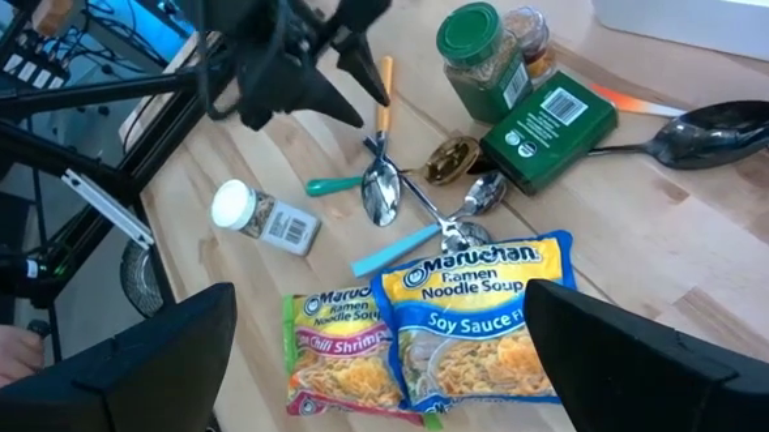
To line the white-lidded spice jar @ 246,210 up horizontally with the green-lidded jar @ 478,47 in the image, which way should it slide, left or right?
Right
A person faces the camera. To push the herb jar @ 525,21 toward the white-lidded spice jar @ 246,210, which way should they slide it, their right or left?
Right
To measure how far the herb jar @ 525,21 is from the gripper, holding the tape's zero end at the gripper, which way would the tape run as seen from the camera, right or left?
Right
